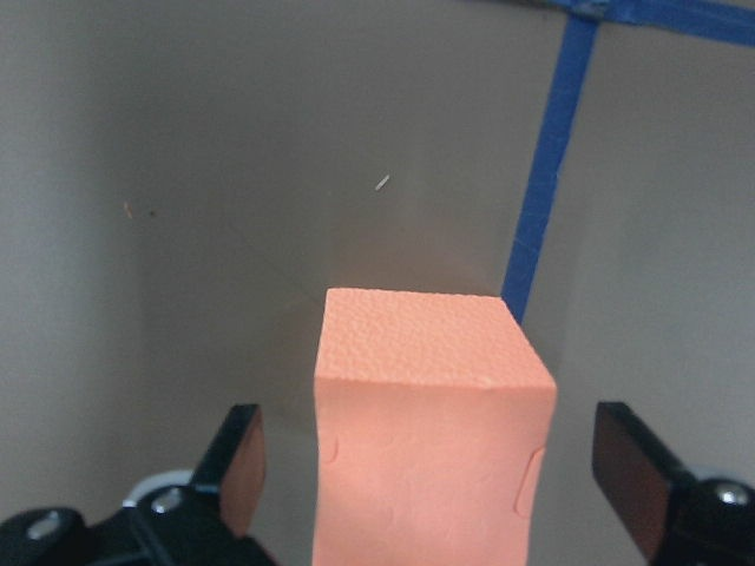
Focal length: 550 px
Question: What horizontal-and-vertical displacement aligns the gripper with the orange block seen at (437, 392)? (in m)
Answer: right by 0.001 metres, up by 0.017 metres

